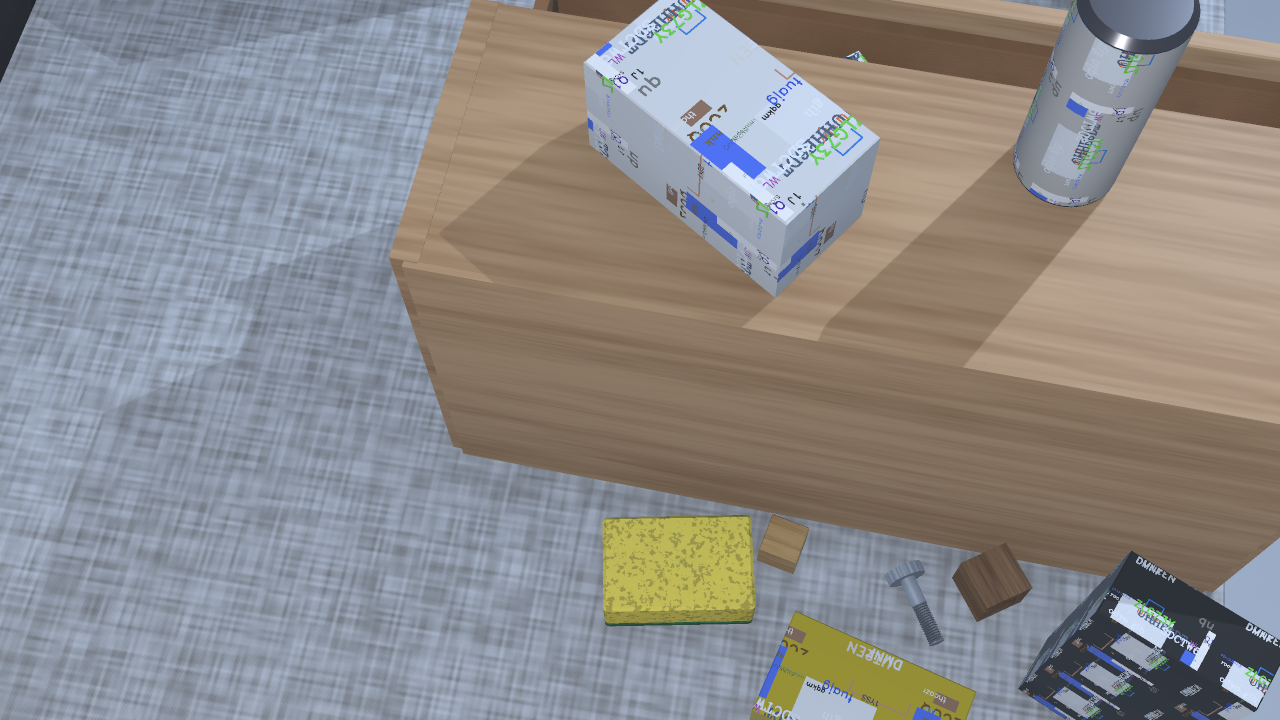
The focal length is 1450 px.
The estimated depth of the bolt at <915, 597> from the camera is 0.897 m.
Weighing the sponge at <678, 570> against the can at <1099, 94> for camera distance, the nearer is the can.
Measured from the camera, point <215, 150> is 1.062 m away.
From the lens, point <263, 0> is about 1.120 m away.
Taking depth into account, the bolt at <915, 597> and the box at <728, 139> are 0.359 m apart.
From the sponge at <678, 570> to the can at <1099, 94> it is 0.386 m.
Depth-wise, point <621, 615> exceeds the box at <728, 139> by 0.212 m.
